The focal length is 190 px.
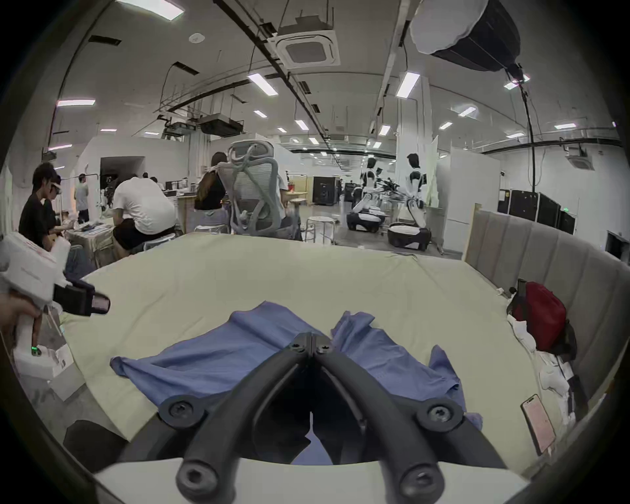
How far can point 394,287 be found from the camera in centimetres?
64.2

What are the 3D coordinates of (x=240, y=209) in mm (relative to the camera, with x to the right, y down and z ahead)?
(-587, -338, 1364)

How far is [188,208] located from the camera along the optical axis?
2203 millimetres

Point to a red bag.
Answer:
(542, 314)

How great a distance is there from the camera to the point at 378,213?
398.5 cm

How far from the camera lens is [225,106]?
5.28m

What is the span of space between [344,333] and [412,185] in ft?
9.11

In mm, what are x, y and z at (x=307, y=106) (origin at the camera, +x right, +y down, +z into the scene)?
(-271, -5304, 5458)

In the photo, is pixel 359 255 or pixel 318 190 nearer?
pixel 359 255

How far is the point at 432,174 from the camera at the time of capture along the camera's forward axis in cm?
289.5

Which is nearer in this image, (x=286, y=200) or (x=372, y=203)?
(x=286, y=200)

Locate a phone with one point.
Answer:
(538, 422)

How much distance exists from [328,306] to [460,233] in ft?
10.02

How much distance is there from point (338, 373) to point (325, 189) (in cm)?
728.5

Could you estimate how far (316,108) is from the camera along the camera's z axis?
6.33 m

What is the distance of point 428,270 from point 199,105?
336.27 inches

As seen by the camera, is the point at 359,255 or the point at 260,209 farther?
the point at 260,209

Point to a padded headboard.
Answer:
(545, 245)

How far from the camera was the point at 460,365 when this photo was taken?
290 millimetres

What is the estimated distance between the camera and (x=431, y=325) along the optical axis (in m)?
0.44
